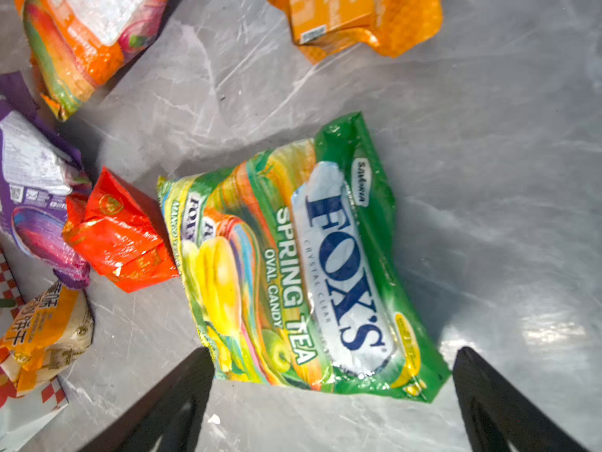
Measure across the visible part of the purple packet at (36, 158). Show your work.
True size ≈ 15.0 cm
Edge pixels: (27, 87), (52, 266)
Size in the image = sqrt((52 - 27)^2 + (266 - 87)^2) = 181 px
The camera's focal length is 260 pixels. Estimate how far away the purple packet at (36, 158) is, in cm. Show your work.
Depth = focal length * true size / size in the image = 260 * 15.0 / 181 = 21.5 cm
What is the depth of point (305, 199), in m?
0.117
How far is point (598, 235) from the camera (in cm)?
10.6
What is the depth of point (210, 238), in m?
0.135
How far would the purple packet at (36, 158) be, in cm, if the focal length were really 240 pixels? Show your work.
Depth = focal length * true size / size in the image = 240 * 15.0 / 181 = 19.9 cm
